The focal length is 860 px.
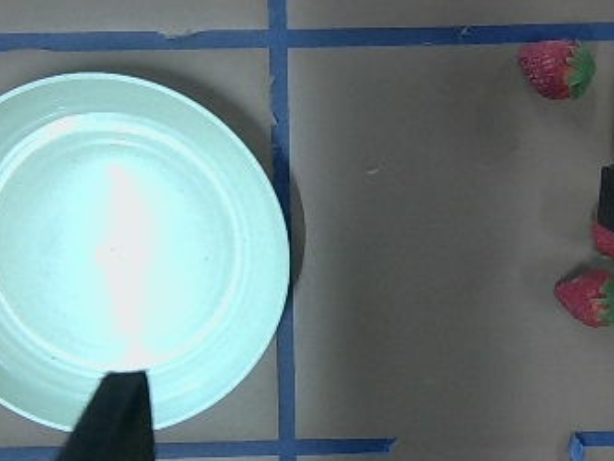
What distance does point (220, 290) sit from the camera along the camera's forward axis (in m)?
0.484

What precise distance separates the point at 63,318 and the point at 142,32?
16.5 centimetres

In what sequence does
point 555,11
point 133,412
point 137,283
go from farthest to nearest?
point 137,283, point 555,11, point 133,412

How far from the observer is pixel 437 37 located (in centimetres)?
45.3

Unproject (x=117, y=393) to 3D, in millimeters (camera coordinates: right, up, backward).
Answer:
(-29, -25, -136)

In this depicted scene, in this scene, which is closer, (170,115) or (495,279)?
(170,115)

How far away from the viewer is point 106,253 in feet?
1.581

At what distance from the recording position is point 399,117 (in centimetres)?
46.4

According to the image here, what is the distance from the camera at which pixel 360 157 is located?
18.52 inches

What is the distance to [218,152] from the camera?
45.7 centimetres

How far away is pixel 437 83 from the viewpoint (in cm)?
45.9

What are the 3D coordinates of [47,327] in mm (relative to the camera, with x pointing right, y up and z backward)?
(-145, -54, -492)

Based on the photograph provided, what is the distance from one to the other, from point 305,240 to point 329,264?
1.9 cm

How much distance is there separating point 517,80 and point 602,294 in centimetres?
12.3

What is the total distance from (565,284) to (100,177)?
10.29 inches

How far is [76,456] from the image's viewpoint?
119 mm

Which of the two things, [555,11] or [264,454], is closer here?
[555,11]

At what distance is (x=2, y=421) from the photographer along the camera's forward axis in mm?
514

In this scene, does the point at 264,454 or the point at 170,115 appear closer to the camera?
the point at 170,115

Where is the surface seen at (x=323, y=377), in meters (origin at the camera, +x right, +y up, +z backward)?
(0.010, -0.084, -0.503)

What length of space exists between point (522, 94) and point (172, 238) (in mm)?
206

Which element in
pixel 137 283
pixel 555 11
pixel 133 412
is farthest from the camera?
pixel 137 283

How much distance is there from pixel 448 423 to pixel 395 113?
0.185 metres
